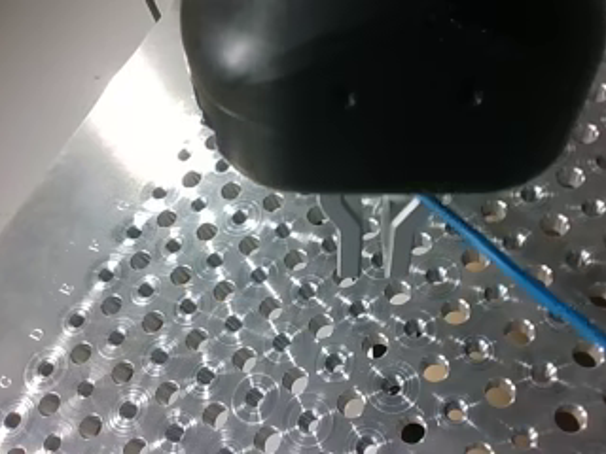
Input: Is the gap between the camera and pixel (480,318) smaller than 100 mm? Return JSON.
Output: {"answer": false}
Input: Range to pixel (317,400), in millimeters? Return JSON.
Output: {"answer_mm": 181}
Input: what depth is pixel (517,250) at
Answer in millimeters. Return JSON.
Output: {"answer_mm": 189}
Input: How much distance lies between pixel (364,292) and pixel (517,250), point to point, in millimeters? Return JSON.
Output: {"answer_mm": 53}
Input: Does the gap between the lens and pixel (364,292) exceed 100 mm? Return JSON.
Output: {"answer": true}
Input: How far would I have to move to get from pixel (487,279) to pixel (228,205) in a straight line, in millimeters? Return JSON.
Output: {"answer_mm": 104}
Input: Pixel (487,279) vs pixel (72,69), which is nearer the lens? Return JSON.
Output: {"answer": "pixel (487,279)"}
